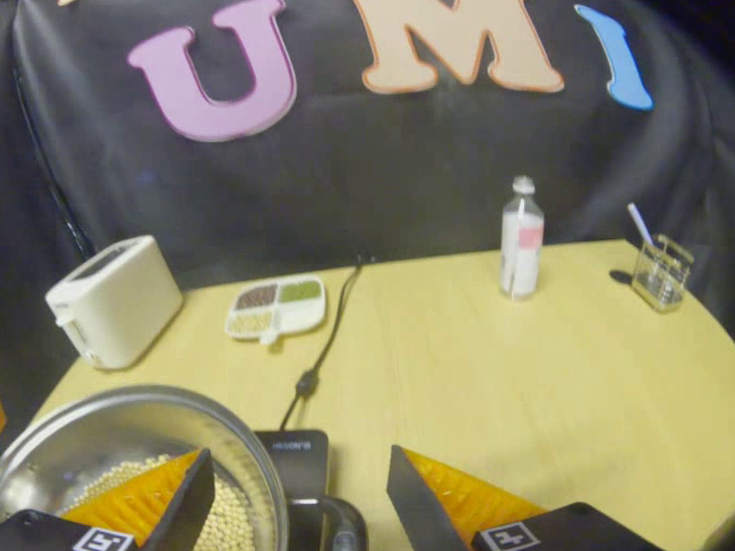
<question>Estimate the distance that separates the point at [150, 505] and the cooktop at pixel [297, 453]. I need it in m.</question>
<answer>0.193 m</answer>
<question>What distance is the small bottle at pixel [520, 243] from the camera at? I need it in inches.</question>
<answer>17.8 in</answer>
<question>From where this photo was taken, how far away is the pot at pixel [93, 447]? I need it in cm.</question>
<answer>19.3 cm</answer>
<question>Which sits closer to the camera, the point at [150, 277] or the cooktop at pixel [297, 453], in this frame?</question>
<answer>the cooktop at pixel [297, 453]</answer>
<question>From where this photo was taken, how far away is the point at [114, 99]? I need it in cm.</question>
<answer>42.7 cm</answer>
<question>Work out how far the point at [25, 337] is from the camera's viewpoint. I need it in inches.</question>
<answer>14.4 in</answer>
